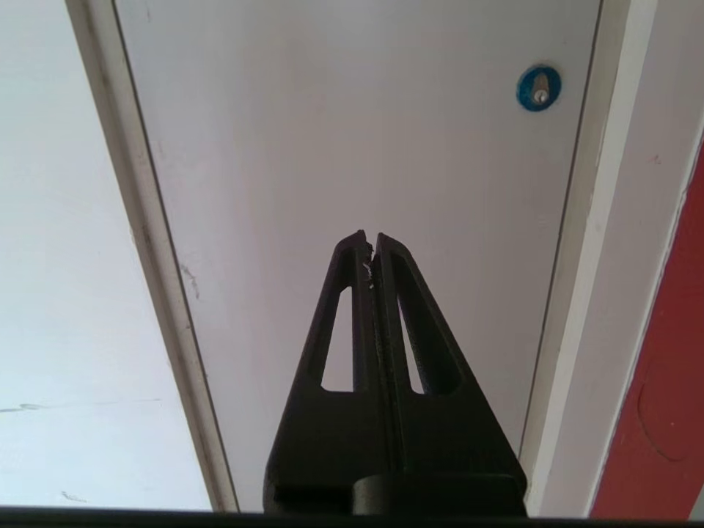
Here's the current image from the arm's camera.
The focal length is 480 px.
The point at (x=525, y=24) is at a depth of 49 cm.
The segment joining the point at (x=289, y=26) and the white panel seen at (x=356, y=147) has a length of 14 cm.
Measured from the camera, the farther of the point at (x=555, y=120) and the point at (x=532, y=314) is the point at (x=532, y=314).
Comparing the point at (x=17, y=347) and the point at (x=289, y=26), the more distant object is the point at (x=17, y=347).
distance from the point at (x=532, y=314) to the point at (x=525, y=24) is roughly 35 cm
